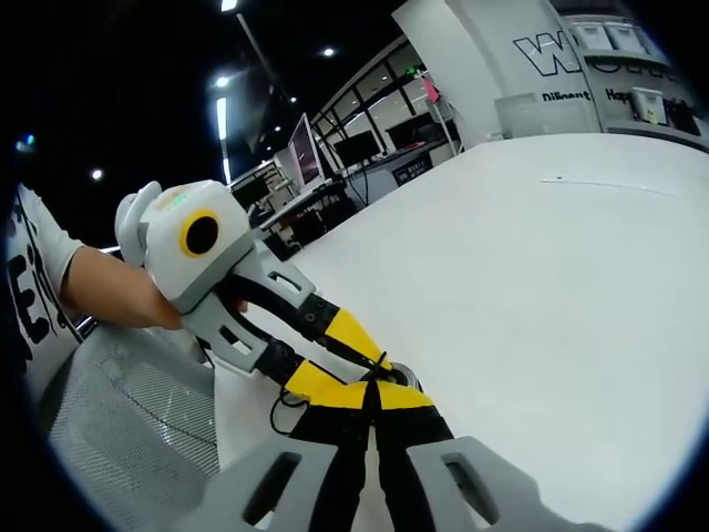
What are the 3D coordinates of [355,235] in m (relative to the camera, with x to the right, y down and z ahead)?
(-0.023, -0.076, 0.478)

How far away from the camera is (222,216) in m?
0.117

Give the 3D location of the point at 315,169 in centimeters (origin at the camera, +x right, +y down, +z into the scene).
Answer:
(-16.4, -33.3, 69.2)

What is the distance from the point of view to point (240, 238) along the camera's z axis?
0.137 m

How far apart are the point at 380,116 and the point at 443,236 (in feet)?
13.269

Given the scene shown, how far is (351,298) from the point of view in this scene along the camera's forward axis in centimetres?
27.2

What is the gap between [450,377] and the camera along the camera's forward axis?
132 millimetres

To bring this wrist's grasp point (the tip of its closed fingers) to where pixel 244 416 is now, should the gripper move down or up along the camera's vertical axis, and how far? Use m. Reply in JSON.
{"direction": "down", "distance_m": 0.079}

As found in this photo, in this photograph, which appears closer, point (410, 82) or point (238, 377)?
point (238, 377)

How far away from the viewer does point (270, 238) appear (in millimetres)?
3466

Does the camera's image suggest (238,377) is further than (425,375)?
Yes

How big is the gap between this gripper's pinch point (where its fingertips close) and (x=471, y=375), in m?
0.061

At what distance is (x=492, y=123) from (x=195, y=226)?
247.1 cm

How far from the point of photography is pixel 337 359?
0.195 m

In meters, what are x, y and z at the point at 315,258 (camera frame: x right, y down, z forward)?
(-0.103, -0.027, 0.466)

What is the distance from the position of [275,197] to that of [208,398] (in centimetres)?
414.0

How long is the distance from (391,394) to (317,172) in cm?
71.9

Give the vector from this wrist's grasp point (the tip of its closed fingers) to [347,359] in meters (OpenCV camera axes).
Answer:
(-0.016, -0.006, 0.017)

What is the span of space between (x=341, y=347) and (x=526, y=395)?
4.52 inches

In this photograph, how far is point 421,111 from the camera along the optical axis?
111.10 inches

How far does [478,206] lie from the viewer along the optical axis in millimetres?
325

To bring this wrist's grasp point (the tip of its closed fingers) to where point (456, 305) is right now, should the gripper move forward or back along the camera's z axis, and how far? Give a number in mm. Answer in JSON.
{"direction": "forward", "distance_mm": 58}

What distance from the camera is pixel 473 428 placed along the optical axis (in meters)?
0.096

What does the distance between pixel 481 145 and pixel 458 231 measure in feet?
2.673

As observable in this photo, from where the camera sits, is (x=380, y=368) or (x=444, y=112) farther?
(x=444, y=112)

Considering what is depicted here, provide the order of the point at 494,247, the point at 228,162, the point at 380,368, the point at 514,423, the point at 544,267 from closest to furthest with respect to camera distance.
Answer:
the point at 514,423
the point at 380,368
the point at 544,267
the point at 494,247
the point at 228,162

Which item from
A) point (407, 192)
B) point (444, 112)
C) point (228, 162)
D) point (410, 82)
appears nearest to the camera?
point (407, 192)
